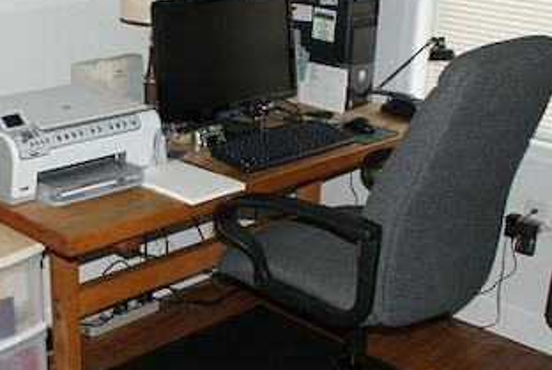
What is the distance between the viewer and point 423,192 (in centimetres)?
207

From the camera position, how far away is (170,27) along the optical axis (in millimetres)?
2688

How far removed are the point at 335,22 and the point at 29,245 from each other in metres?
1.40

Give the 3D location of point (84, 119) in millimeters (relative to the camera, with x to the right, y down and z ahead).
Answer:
(-498, -171, 2372)

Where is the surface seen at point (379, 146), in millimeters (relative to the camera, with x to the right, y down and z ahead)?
(311, -116, 2859)

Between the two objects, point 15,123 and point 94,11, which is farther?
point 94,11

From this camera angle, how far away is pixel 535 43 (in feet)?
7.01

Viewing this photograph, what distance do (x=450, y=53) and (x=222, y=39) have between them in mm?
758

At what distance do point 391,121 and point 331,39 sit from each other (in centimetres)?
35

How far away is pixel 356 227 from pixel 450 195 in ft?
0.75

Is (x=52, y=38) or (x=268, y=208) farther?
(x=52, y=38)

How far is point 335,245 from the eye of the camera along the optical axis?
245cm

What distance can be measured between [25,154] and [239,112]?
0.97 meters

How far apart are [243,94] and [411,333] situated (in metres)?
1.07

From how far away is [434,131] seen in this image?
79.0 inches

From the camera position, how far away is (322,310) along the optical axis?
2.25 meters

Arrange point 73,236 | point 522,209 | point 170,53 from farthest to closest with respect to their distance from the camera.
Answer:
point 522,209 → point 170,53 → point 73,236

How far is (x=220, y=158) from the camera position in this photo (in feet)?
8.52

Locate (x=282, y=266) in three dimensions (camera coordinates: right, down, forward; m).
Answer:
(0.02, 0.21, 2.34)

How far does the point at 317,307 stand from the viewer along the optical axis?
2.26m

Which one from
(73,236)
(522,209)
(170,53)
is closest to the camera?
(73,236)

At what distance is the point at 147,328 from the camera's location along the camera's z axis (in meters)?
3.25

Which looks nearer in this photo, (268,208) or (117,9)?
(268,208)
